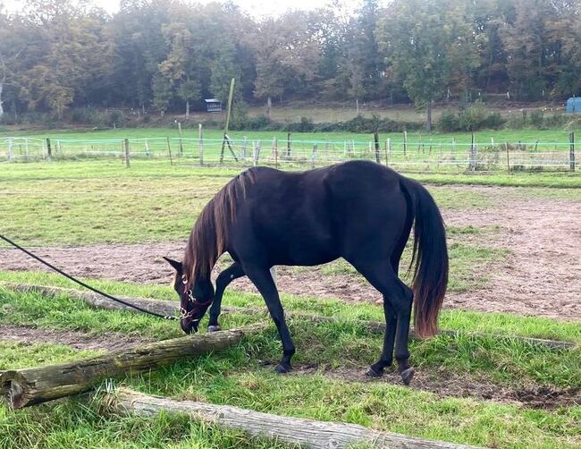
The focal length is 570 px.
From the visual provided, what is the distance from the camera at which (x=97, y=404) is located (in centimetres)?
369

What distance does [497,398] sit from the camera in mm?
4023

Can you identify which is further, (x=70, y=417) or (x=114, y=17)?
(x=114, y=17)

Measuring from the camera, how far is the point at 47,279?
730 centimetres

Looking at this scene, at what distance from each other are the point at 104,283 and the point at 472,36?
56891 mm

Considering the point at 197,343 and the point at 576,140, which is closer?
the point at 197,343

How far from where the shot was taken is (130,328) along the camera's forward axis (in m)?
5.59

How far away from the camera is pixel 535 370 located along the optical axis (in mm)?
4297

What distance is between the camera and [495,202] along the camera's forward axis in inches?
528

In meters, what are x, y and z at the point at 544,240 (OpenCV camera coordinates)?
(4.15, 0.26, 9.34)

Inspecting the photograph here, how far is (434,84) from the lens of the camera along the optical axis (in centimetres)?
5259

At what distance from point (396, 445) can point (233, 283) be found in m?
4.71

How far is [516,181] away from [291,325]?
44.6ft

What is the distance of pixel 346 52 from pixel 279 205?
69.0 metres

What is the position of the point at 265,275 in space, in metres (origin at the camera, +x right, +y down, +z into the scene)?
(-0.21, 0.41, 4.62)

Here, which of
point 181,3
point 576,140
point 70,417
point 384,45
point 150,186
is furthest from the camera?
point 181,3

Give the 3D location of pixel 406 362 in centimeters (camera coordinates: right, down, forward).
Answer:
(87, 103, 429)

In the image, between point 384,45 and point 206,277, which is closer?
point 206,277

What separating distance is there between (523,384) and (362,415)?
4.56 ft

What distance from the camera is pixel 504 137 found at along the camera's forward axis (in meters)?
40.0

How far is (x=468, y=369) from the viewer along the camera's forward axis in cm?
445

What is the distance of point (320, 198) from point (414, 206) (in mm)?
716

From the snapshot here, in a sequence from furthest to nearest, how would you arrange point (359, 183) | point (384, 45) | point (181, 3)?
point (181, 3) > point (384, 45) > point (359, 183)
